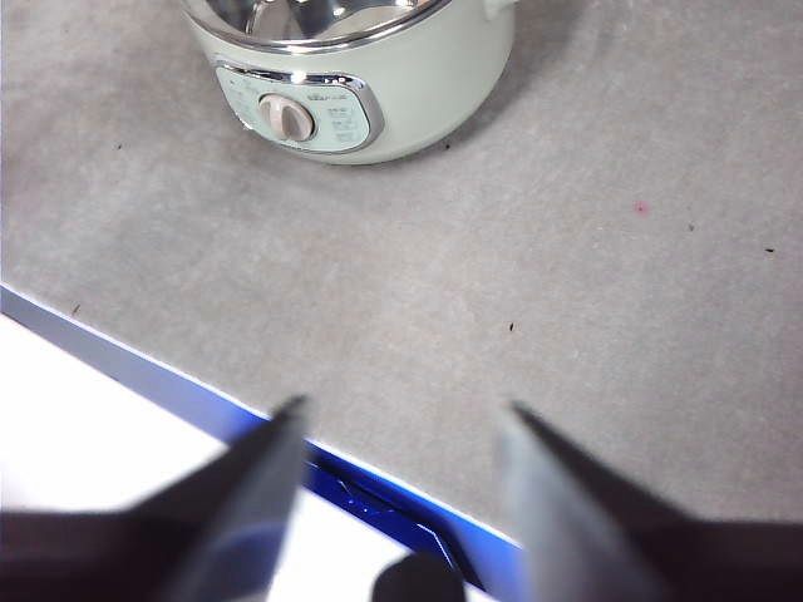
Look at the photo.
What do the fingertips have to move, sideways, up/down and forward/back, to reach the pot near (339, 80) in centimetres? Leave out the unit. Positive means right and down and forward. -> [-4.5, -7.2, 27.0]
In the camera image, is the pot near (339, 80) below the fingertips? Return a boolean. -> False
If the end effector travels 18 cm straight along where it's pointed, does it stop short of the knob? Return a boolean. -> True
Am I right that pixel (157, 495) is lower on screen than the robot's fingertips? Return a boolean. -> True
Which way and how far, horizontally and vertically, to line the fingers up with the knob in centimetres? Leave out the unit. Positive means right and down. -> [-8.3, -4.5]
